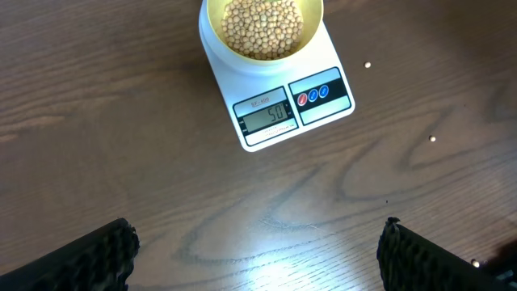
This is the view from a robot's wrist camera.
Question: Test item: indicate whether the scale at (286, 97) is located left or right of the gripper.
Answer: right

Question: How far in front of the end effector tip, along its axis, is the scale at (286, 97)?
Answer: 24.3 cm

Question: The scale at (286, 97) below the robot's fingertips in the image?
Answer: no

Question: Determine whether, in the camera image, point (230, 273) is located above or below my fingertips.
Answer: below

